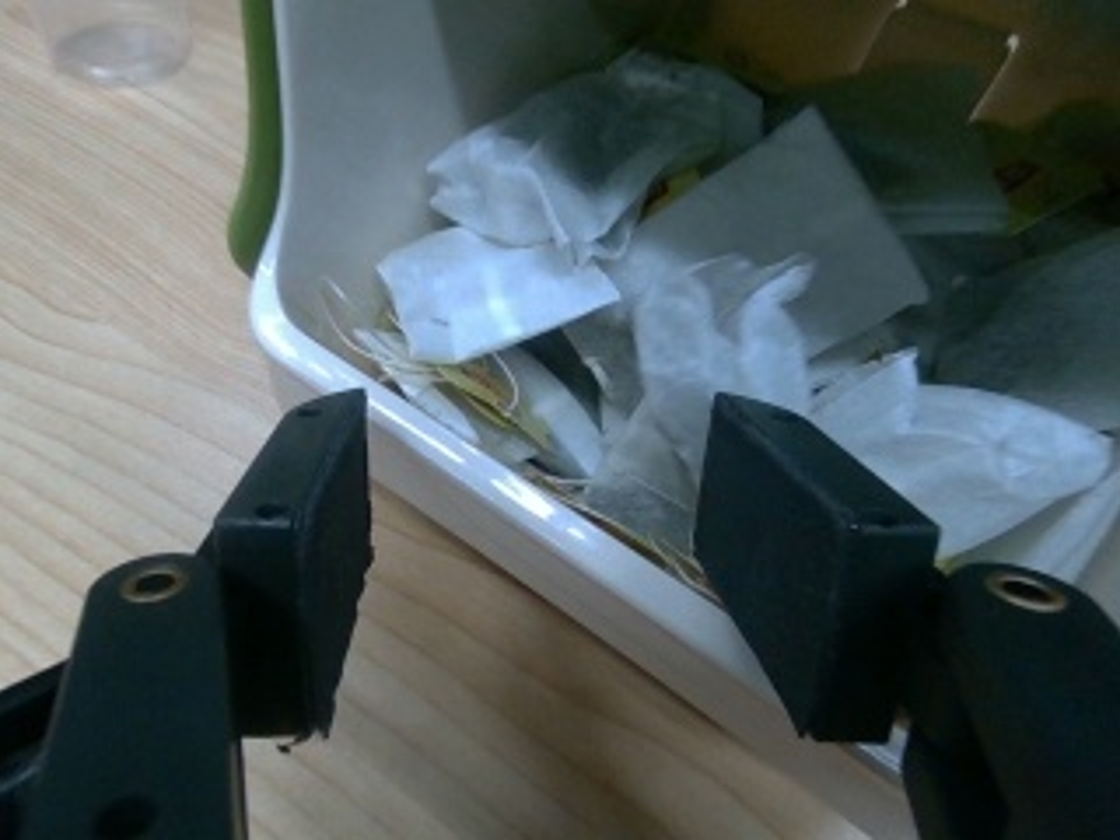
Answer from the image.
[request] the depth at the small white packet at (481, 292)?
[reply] around 0.138 meters
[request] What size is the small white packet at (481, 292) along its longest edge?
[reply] around 0.032 meters
